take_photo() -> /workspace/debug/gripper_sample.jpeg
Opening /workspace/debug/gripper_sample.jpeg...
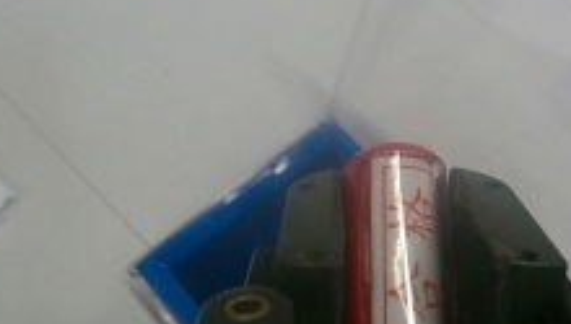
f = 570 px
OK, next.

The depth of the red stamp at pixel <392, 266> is 0.085 m.
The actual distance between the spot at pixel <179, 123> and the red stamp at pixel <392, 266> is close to 0.157 m.
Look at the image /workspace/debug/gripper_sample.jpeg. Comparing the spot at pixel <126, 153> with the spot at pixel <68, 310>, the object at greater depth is the spot at pixel <126, 153>.
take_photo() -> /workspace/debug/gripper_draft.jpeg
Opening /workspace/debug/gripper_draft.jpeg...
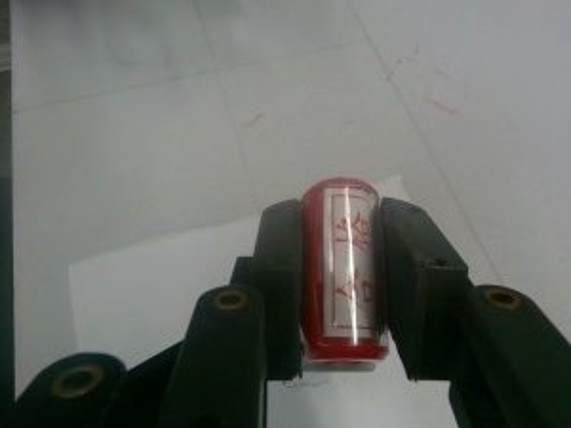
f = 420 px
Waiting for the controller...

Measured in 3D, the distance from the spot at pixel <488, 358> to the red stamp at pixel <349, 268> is 0.033 m.
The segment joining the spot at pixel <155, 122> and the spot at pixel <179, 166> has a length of 0.030 m.
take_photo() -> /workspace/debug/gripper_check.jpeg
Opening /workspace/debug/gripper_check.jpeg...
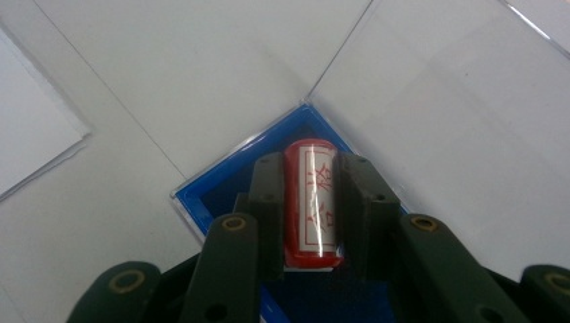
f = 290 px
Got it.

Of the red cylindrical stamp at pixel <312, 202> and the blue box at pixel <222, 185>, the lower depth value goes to the red cylindrical stamp.
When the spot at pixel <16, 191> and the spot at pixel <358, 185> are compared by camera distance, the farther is the spot at pixel <16, 191>.
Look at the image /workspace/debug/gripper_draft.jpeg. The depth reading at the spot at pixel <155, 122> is 0.213 m.
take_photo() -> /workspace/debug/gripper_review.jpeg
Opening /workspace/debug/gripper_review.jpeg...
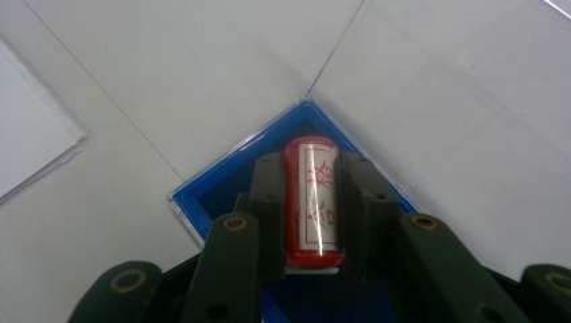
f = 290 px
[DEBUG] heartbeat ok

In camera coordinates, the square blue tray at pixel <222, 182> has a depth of 0.134 m.
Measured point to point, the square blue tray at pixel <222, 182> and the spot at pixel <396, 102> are 0.112 m apart.
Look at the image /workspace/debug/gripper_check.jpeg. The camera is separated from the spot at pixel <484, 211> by 0.166 m.
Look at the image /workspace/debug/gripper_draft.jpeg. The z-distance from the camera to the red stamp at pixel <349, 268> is 0.087 m.
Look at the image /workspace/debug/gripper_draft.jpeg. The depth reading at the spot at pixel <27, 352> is 0.163 m.
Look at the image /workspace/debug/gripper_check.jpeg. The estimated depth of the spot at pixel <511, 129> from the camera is 0.185 m.
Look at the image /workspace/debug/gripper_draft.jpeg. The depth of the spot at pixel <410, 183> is 0.199 m.
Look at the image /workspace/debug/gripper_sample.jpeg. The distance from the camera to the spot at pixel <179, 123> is 0.228 m.
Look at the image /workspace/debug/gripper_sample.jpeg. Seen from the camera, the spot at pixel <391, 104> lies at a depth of 0.223 m.
